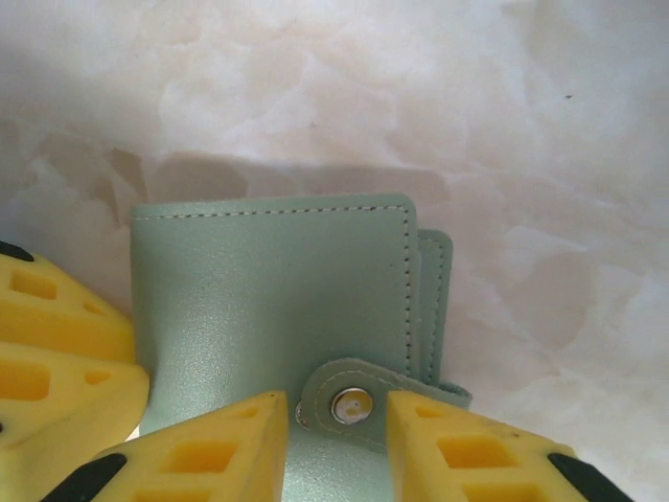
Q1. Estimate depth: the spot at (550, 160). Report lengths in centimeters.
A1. 10.6 cm.

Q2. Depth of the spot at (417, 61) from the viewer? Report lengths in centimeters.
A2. 10.4 cm.

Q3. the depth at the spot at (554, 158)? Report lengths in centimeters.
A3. 10.5 cm.

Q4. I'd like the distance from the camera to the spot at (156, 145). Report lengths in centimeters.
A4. 11.1 cm.

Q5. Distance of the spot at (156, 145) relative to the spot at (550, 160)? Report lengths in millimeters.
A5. 105 mm.

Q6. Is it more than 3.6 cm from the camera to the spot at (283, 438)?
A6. Yes.

